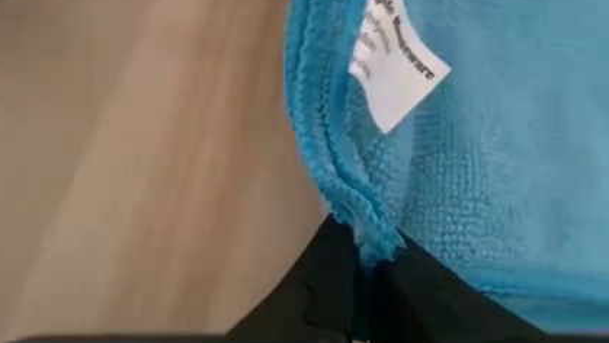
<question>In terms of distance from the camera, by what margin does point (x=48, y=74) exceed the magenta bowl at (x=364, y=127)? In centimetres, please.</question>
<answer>No magenta bowl in view</answer>
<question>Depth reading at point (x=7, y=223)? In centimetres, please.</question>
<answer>12.3</answer>
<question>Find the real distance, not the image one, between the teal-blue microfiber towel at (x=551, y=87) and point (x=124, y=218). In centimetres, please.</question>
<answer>12.6</answer>
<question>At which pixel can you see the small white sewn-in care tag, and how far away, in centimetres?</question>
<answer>(x=398, y=63), 10.3 centimetres</answer>
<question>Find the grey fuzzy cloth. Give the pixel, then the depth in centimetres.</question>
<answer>Not in the image</answer>
